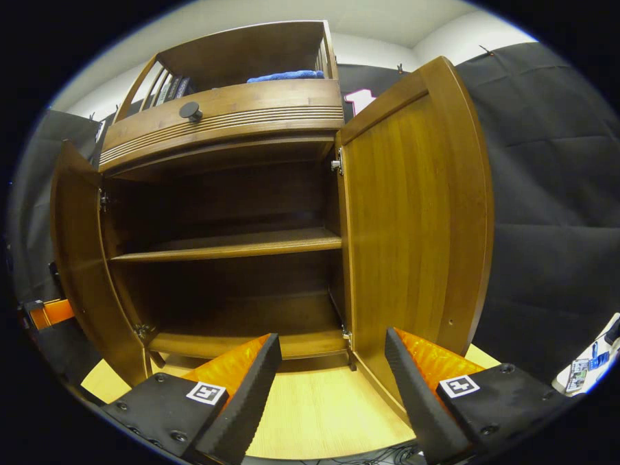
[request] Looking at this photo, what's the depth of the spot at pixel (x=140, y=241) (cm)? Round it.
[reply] 50 cm.
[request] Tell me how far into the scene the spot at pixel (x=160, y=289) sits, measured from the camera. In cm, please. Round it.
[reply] 58 cm.
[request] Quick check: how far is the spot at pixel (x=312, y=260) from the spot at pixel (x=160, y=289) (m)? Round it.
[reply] 0.56 m.
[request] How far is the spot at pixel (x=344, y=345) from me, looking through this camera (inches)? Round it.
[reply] 18 in.
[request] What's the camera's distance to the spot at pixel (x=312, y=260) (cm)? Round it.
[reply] 79 cm.
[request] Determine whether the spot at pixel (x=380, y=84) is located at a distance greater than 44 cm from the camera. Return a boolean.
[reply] True
